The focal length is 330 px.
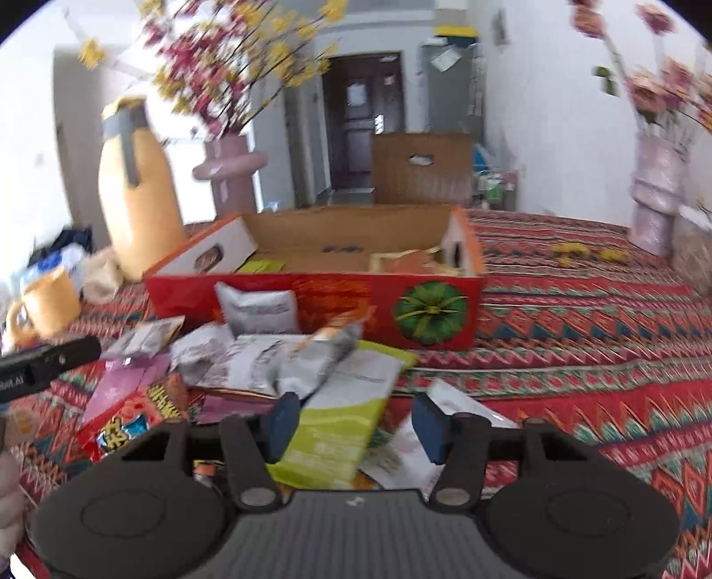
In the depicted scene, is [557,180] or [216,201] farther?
[557,180]

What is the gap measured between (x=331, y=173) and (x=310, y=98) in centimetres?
120.7

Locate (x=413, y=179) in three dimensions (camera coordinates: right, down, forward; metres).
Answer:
(0.209, -0.524, 1.134)

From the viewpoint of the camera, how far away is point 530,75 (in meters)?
1.206

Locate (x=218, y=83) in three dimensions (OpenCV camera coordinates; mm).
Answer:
(-214, -369, 380)

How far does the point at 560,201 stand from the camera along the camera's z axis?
3.890 ft

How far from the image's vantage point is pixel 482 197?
1847mm

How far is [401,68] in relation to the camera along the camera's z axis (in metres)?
3.504

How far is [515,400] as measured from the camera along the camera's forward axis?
0.215 meters

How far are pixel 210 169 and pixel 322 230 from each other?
0.256 meters

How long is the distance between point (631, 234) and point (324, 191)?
4.321 m

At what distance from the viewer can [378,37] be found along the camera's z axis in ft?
10.284

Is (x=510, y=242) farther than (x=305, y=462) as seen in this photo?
Yes

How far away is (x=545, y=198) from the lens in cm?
134.2

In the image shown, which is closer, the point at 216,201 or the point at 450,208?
the point at 450,208

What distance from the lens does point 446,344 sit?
0.264 meters

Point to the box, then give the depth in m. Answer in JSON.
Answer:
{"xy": [338, 307], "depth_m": 0.260}

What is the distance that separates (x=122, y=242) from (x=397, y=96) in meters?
4.568

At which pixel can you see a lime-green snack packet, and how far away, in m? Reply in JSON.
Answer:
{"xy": [336, 439], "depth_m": 0.165}
